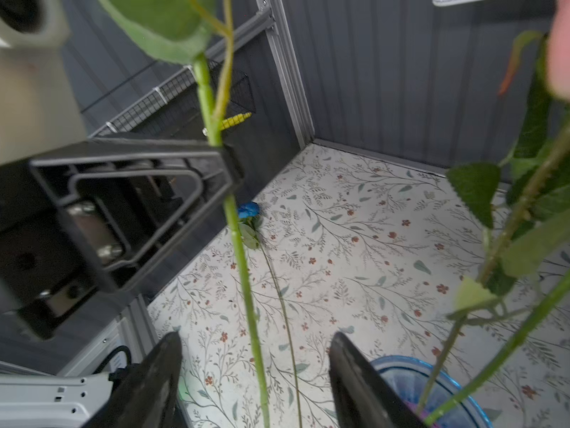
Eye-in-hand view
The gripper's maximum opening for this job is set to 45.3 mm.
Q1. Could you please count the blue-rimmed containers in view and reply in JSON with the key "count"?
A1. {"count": 1}

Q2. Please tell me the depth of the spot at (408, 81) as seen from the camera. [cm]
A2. 55.1 cm

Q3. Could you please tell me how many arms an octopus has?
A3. An octopus has eight arms.

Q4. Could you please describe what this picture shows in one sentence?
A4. A robot gripper and green plant stems are seen close up above a white surface with a floral and leafy pattern, with a blue-rimmed container near the bottom and grey panels behind.

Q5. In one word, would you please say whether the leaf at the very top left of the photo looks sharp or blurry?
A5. Blurry

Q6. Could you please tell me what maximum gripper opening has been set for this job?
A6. The maximum gripper opening is set to 45.3 mm.

